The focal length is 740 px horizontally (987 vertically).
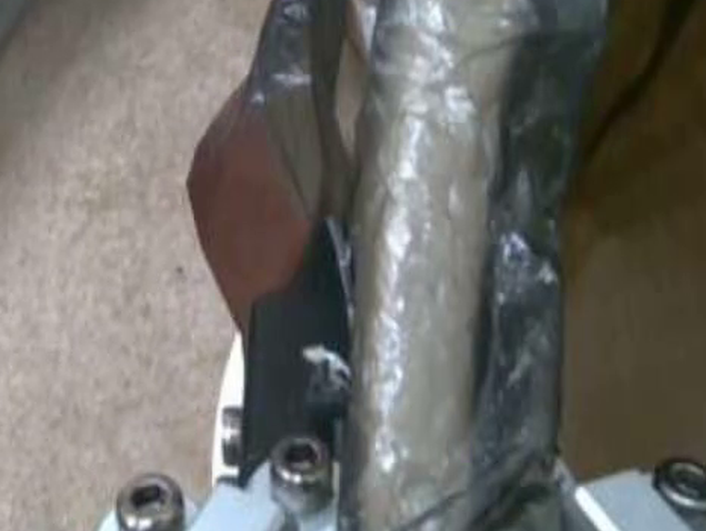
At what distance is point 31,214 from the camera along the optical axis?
52.7 centimetres

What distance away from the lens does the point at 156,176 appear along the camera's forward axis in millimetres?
560

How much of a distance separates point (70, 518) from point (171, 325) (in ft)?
0.39

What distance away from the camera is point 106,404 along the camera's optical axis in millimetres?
450

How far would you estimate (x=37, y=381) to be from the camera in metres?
0.45

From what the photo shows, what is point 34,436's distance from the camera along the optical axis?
433 mm

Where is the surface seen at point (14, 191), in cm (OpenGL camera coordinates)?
(-26.0, 4.2, -54.0)

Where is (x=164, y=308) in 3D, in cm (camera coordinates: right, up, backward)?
(-13.0, -2.2, -49.4)

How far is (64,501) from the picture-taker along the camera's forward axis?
0.41 m

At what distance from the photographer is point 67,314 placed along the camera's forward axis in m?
0.48

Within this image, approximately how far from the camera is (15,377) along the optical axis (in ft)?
1.49

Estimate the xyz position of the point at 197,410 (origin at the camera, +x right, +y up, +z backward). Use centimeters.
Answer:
(-9.8, -6.9, -45.5)

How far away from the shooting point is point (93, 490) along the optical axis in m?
0.42
